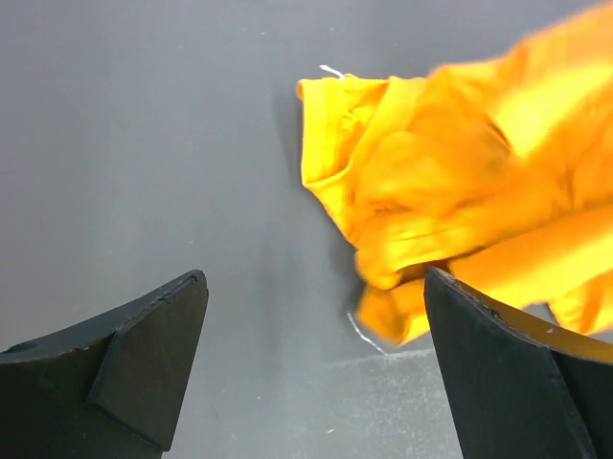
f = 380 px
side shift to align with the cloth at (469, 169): right: 9.9 cm
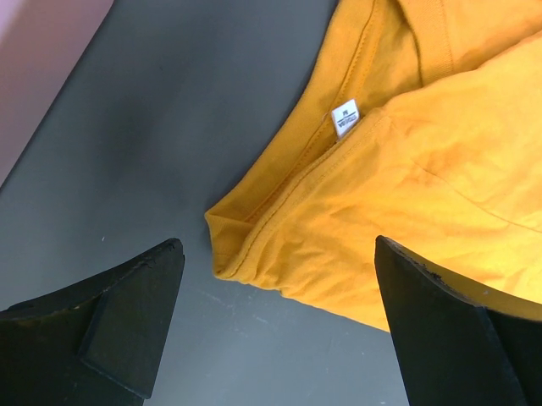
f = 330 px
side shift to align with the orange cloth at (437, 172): right: 9.7 cm
